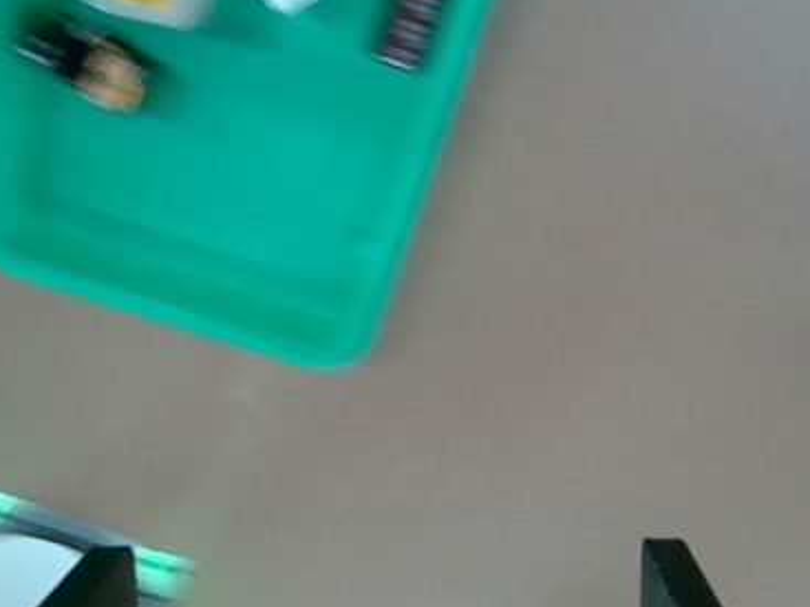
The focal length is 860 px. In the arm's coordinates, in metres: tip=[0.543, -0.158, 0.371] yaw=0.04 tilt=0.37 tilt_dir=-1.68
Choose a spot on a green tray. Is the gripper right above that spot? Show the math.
Green tray: at (237, 213)
Spot straight below the gripper: (462, 69)
Gap right in the picture ≈ -0.147 m
Gap up in the picture ≈ -0.099 m
Picture right, in the arm's axes = (cos(yaw), sin(yaw)) = (cos(0.04), sin(0.04)) = (0.999, 0.040)
Picture up, in the arm's axes = (-sin(yaw), cos(yaw)) = (-0.040, 0.999)
Move = gap right · picture right + gap up · picture up = -0.147 · (0.999, 0.040) + (-0.099) · (-0.040, 0.999) = (-0.143, -0.105) m
Target = tip + move = (0.543, -0.158) + (-0.143, -0.105) = (0.400, -0.263) m
Length of the move = √((-0.143)² + (-0.105)²) = 0.177 m
Lined up (within 0.02 m)? 0.177 ≥ 0.02, so no
